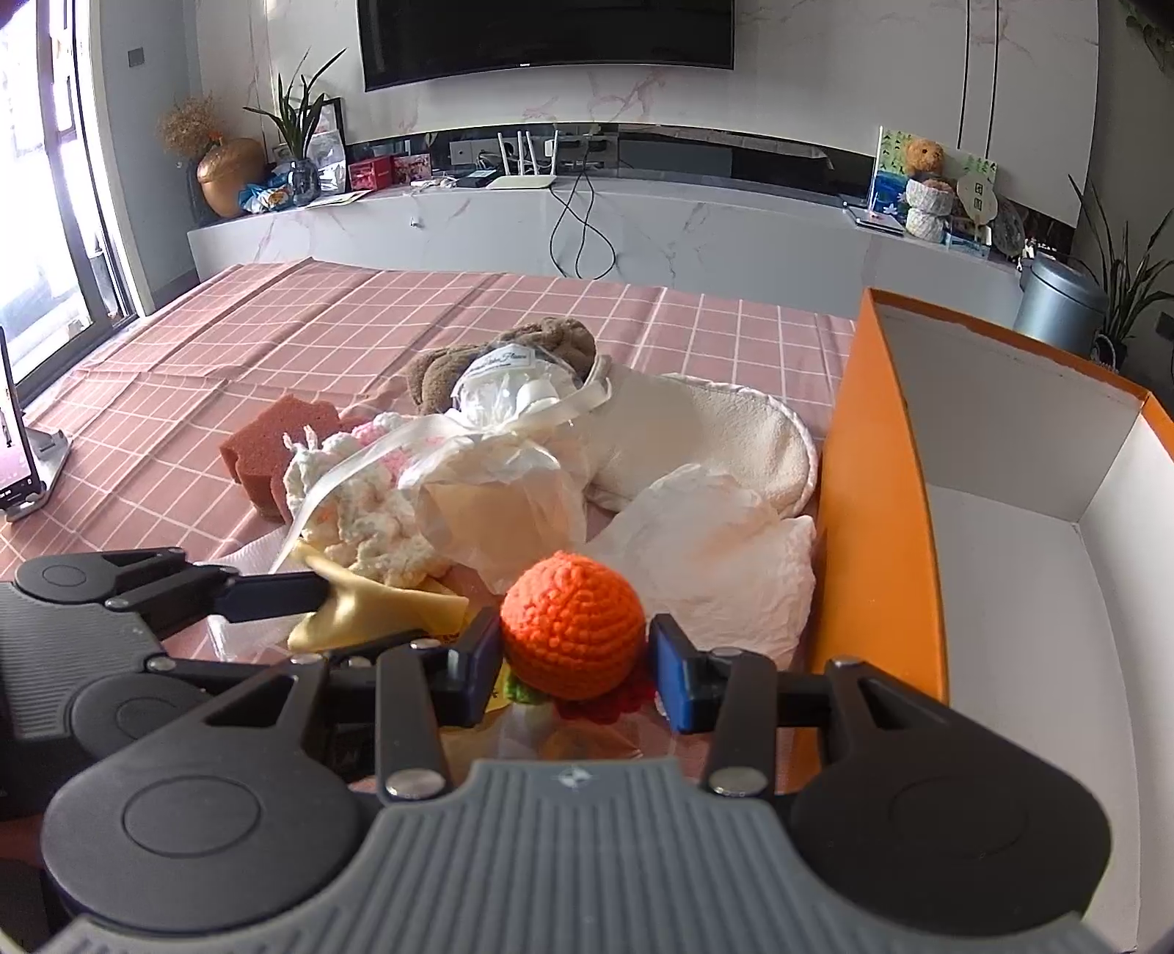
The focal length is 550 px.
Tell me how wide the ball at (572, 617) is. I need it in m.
Approximately 0.035 m.
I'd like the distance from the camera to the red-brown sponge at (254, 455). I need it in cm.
Approximately 27.7 cm.
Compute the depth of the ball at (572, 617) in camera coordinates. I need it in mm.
Approximately 122 mm.
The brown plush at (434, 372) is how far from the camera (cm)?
Approximately 29.6 cm.
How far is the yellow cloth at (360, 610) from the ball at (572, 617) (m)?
Approximately 0.107 m.
